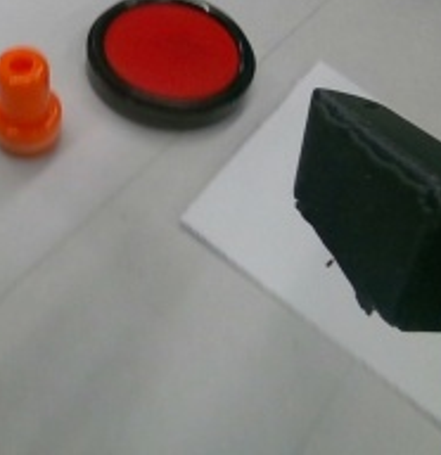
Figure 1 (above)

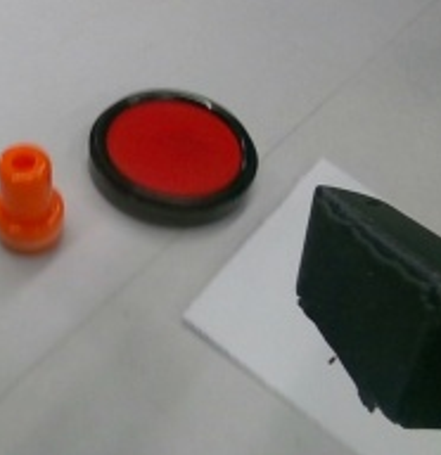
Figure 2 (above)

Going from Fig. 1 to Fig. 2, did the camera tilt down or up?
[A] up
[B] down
A
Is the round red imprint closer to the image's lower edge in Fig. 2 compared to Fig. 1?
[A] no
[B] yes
B
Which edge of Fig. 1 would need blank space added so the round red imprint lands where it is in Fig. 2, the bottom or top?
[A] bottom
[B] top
B
